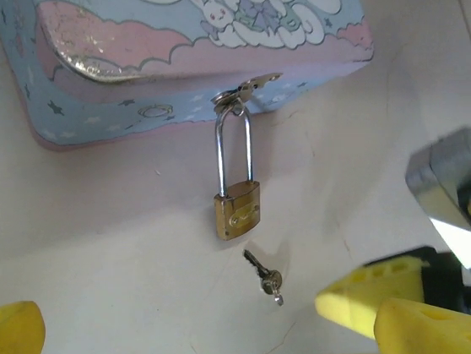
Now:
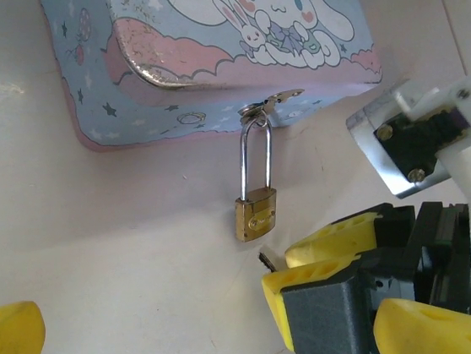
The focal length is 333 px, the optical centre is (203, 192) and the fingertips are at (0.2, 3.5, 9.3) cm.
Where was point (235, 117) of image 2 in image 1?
[209, 106]
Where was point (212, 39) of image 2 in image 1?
[165, 20]
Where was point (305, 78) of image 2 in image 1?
[282, 60]
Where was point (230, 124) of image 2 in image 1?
[206, 113]
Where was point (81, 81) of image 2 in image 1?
[25, 75]
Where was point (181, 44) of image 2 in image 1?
[126, 29]
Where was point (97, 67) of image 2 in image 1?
[33, 59]
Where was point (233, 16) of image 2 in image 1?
out of view
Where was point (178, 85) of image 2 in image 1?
[122, 79]
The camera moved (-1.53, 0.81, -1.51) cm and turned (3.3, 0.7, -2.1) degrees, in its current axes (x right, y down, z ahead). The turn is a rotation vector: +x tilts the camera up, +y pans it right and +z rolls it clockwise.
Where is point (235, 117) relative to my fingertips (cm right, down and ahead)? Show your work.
Match in image 1: (209, 106)
Lens distortion: small
Corrected for the turn = (209, 106) rotated by (-3.3, -0.7, 2.1) degrees = (208, 126)
Shift in x = 208 - 235 = -27 px
Pixels from centre = 208 - 203 = 5 px
Depth = (focal length * move right - pixels from centre * move ahead) / shift = (333 * (-1.53) - 5 * (-1.51)) / (-27) = (-509.49 - (-7.55)) / (-27) = -501.94 / (-27) = 18.6 cm
Right of the camera = (x - centre x) * depth / focal length = (235 - 203) * 18.6 / 333 = 1.8 cm
Down from the camera = (y - centre y) * depth / focal length = (117 - 192) * 18.6 / 333 = -4.2 cm
Offset = (right, down, depth) - fingertips = (1.8, -4.2, 18.6) - (0.2, 3.5, 9.3) = (1.6, -7.7, 9.3) cm
Would closing now pinch that exact spot? no
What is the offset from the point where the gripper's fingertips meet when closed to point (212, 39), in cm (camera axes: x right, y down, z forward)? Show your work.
Match in image 1: (165, 20)
Lens distortion: small
Corrected for the turn = (165, 20) rotated by (-3.3, -0.7, 2.1) degrees = (168, 42)
Shift in x = 168 - 212 = -44 px
Pixels from centre = 168 - 203 = -35 px
Depth = (focal length * move right - pixels from centre * move ahead) / shift = (333 * (-1.53) - (-35) * (-1.51)) / (-44) = (-509.49 - 52.85) / (-44) = -562.34 / (-44) = 12.8 cm
Right of the camera = (x - centre x) * depth / focal length = (212 - 203) * 12.8 / 333 = 0.3 cm
Down from the camera = (y - centre y) * depth / focal length = (39 - 192) * 12.8 / 333 = -5.9 cm
Offset = (right, down, depth) - fingertips = (0.3, -5.9, 12.8) - (0.2, 3.5, 9.3) = (0.1, -9.4, 3.5) cm
Would closing now pinch that exact spot? no
